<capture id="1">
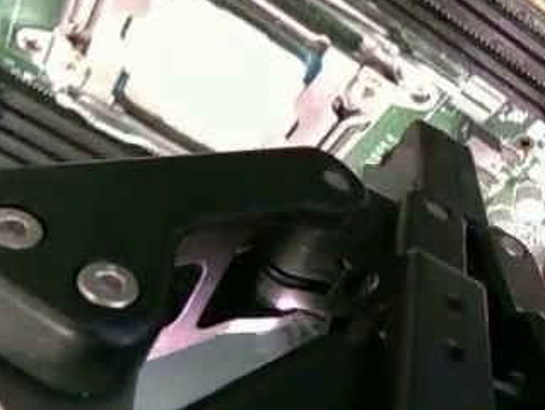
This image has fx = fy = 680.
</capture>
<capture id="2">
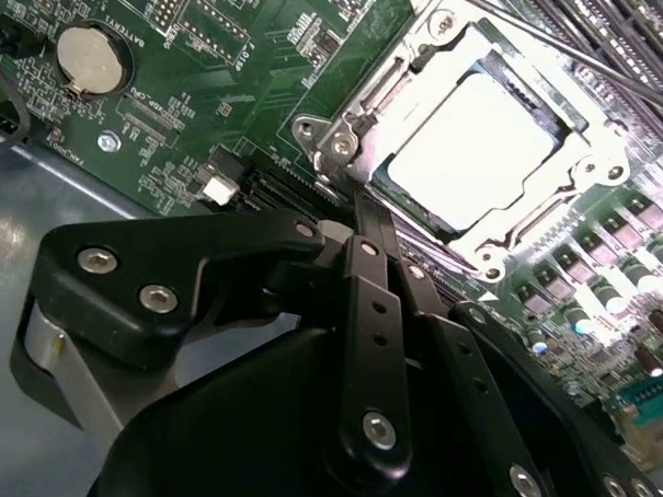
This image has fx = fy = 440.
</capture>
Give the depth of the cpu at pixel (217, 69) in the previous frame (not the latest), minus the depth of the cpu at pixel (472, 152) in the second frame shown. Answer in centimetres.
4cm
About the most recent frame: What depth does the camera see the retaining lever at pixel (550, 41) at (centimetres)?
13cm
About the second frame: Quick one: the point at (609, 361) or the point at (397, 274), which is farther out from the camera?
The point at (609, 361)
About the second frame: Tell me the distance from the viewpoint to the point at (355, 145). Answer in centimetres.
15cm
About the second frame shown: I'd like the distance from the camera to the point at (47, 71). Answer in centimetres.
14cm
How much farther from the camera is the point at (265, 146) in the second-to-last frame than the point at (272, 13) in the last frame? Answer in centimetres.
7cm
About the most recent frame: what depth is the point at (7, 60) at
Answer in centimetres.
14cm
